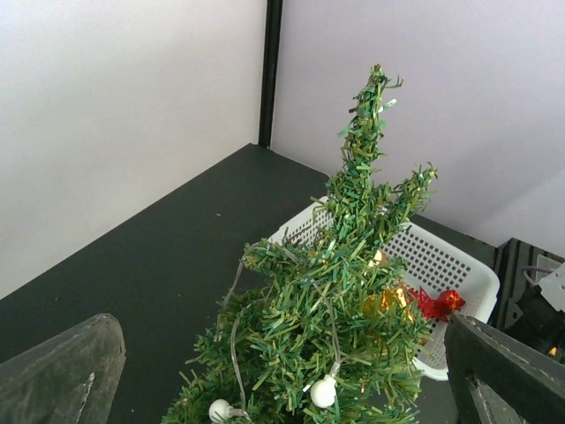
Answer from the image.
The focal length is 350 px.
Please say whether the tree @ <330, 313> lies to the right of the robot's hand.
yes
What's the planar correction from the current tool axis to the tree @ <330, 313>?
right 26 mm, down 69 mm
